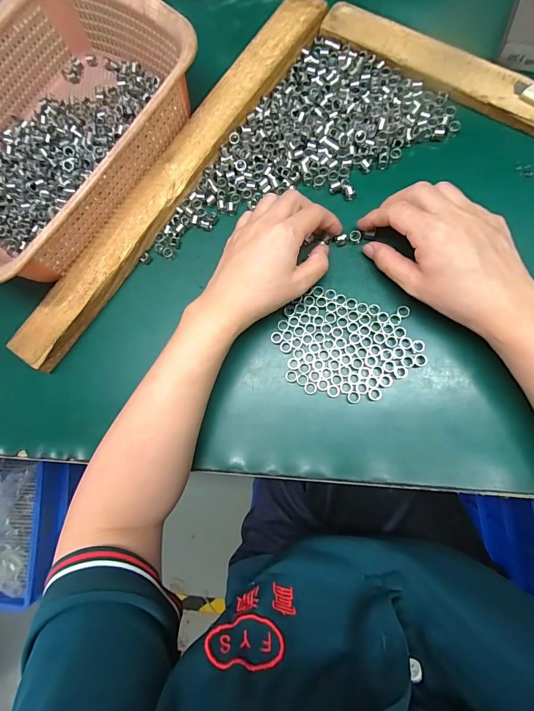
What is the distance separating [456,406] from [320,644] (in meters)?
0.198

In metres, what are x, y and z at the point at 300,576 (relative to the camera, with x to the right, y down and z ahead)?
(0.024, 0.160, 0.247)

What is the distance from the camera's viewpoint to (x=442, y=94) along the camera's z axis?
1.045 ft

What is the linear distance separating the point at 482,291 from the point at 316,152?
0.200 m

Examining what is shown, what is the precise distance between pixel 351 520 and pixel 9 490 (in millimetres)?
955

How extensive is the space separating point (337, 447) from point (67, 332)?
0.894ft

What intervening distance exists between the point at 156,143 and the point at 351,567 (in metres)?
0.399

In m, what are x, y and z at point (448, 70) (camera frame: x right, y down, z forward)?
(0.165, -0.261, 0.314)

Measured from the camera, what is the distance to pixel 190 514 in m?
1.028

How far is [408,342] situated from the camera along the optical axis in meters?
0.291

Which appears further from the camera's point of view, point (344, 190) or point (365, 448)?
point (344, 190)

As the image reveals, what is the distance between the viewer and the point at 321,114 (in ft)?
1.079

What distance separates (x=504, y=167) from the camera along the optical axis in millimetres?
311

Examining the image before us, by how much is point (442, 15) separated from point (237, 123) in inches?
12.26

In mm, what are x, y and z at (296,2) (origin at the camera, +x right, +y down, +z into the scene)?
(29, -350, 334)

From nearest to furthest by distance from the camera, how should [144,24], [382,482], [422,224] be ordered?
[422,224] < [382,482] < [144,24]

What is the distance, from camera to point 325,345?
0.984ft

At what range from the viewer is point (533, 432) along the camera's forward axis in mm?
271

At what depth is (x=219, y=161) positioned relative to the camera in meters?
0.334

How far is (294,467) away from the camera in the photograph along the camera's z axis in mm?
294

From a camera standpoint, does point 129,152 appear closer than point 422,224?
No

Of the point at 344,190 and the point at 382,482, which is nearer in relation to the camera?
the point at 382,482

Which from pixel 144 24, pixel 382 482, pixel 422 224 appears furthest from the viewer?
pixel 144 24
